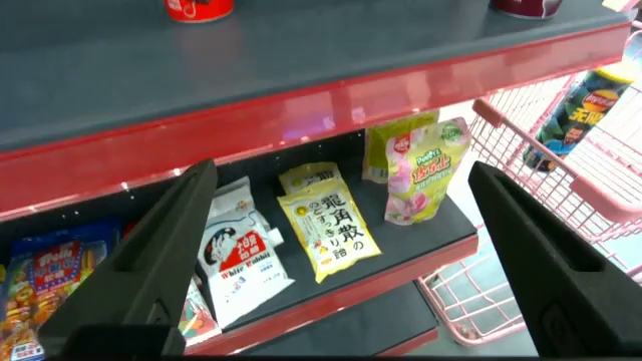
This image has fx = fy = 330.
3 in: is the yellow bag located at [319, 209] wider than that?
Yes.

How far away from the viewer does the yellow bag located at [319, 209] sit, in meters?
The z-distance from the camera to the yellow bag located at [319, 209] is 0.643 m.

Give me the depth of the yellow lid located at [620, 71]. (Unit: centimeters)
The yellow lid located at [620, 71] is at a depth of 50.5 cm.

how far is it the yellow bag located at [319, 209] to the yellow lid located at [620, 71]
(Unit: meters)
The yellow lid located at [620, 71] lies at a distance from the yellow bag located at [319, 209] of about 0.534 m.

